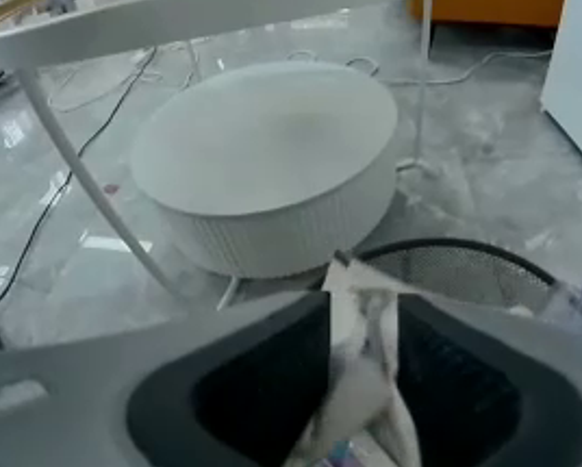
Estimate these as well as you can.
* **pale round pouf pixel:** column 268, row 148
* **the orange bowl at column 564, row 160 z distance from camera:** no orange bowl in this image
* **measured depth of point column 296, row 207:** 40.3 cm
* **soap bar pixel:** soap bar not visible
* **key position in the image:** not in the image
